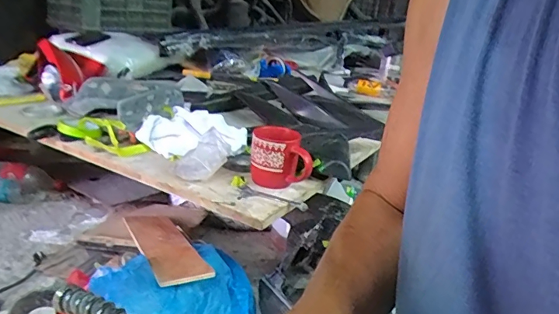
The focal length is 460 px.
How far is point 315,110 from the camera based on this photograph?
1338 millimetres

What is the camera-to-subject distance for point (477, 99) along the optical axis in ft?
0.791

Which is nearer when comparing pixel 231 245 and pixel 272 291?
pixel 272 291

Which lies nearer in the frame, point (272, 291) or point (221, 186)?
point (221, 186)

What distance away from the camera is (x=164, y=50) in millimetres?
1533

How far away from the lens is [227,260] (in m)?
1.149

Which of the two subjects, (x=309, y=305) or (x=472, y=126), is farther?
(x=309, y=305)

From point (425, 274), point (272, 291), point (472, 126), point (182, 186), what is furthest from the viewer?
point (272, 291)

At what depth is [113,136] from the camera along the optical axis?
943 mm

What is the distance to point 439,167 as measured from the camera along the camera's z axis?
0.882ft

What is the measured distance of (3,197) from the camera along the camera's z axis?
1.504 m

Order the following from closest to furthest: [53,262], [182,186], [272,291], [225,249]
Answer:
[182,186], [272,291], [53,262], [225,249]

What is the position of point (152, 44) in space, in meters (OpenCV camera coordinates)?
(-0.412, -0.364, 1.495)

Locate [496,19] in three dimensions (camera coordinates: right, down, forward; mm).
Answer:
(113, -71, 240)

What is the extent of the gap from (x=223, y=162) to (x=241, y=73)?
0.797 metres

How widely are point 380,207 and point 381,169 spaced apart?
0.033m

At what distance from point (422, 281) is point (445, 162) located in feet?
0.239

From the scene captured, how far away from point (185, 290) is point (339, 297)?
754 millimetres

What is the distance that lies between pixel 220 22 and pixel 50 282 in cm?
196.2

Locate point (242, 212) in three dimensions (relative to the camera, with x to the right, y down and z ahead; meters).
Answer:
(-0.062, 0.093, 0.773)

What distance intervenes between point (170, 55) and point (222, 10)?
133.8cm

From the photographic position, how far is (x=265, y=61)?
178.4cm

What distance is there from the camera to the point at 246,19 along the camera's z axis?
2.817 metres
